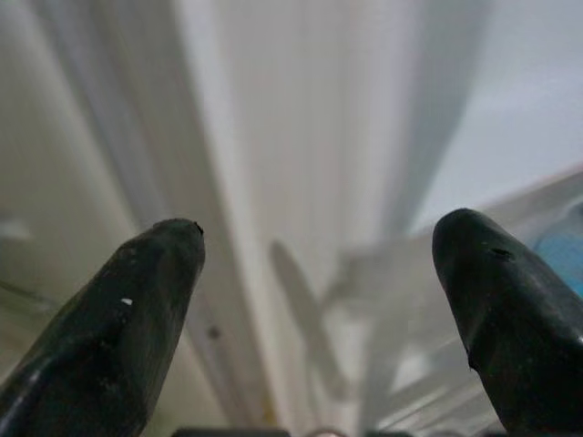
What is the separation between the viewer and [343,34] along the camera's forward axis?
0.146 meters

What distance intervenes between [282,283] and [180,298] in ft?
0.451

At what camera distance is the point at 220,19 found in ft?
0.411

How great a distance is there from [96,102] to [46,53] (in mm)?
22

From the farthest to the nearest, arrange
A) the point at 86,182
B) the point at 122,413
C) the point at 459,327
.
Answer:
1. the point at 86,182
2. the point at 459,327
3. the point at 122,413

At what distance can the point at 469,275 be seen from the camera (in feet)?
0.260

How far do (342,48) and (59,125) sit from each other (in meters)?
0.112

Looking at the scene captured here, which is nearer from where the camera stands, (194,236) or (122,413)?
(122,413)

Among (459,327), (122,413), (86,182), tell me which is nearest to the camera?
(122,413)

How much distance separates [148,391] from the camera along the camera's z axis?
7.1cm

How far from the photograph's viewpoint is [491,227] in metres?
0.085

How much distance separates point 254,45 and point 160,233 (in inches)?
3.24

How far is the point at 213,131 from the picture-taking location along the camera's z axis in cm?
15.4

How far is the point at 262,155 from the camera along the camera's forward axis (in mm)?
162

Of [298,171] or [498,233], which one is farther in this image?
[298,171]

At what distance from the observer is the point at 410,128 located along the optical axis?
18.5 centimetres

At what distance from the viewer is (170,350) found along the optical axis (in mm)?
82

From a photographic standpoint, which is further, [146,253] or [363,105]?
[363,105]

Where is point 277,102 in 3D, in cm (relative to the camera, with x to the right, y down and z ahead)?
(-0.8, -4.7, 14.8)

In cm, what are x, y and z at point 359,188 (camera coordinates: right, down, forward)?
(3.2, -1.6, 18.7)

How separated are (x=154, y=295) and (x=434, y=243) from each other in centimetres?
7.3

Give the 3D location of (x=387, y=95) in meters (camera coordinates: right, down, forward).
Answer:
(0.042, -0.058, 0.171)

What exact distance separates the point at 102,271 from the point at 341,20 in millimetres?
125
